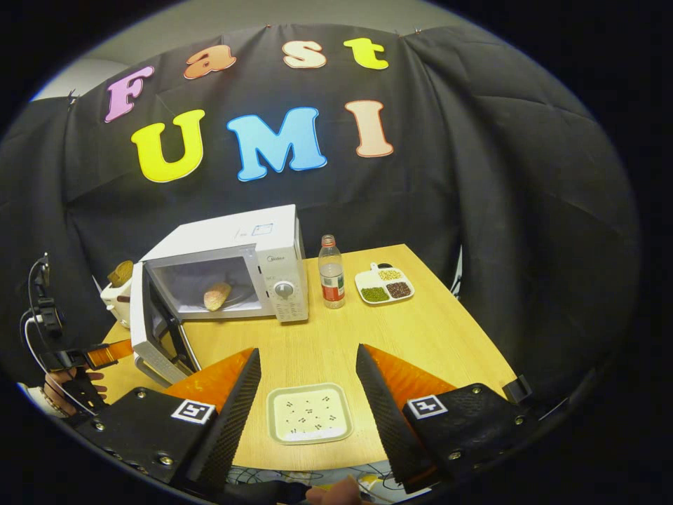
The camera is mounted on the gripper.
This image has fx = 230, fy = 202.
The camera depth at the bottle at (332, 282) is 53.6 cm.
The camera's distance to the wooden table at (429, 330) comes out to 46.9 cm.
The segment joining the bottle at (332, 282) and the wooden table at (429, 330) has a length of 27.0 cm.
